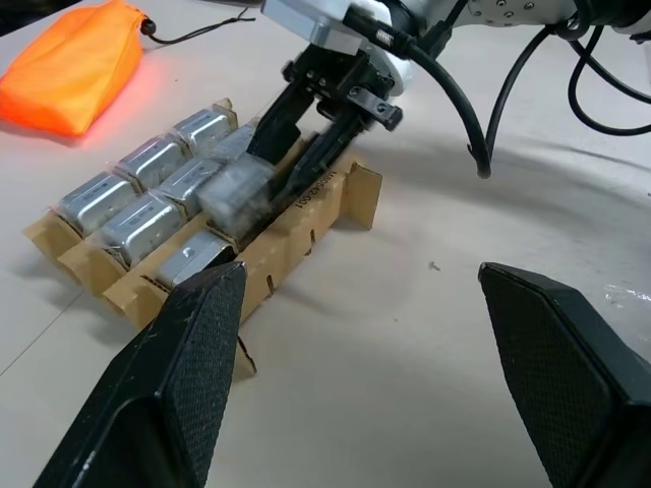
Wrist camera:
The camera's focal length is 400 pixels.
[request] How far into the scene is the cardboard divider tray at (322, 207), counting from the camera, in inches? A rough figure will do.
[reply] About 10 inches.
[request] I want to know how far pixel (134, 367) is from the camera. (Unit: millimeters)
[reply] 61 millimeters, roughly.
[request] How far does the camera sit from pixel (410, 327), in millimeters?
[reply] 241 millimeters, roughly.
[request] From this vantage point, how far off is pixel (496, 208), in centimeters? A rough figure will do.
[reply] It's 31 centimeters away.
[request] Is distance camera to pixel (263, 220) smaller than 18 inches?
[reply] yes
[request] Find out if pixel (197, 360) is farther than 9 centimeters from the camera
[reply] no
